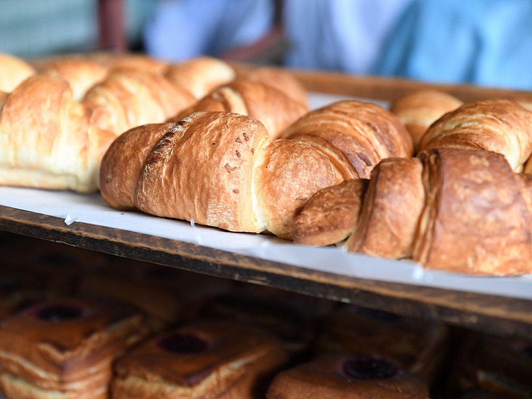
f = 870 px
how far away is the croissant at x=213, y=173 from the camera in this shot
Roughly is fine.
Answer:
about 18 in
If you measured straight from the point at x=408, y=292 to the dark jam center at x=369, y=368 with a ruler, what would you get? Roughly is fine.
Answer:
about 6 in
Camera distance of the dark jam center at x=369, y=368? Roughly is fine.
Answer:
about 21 in
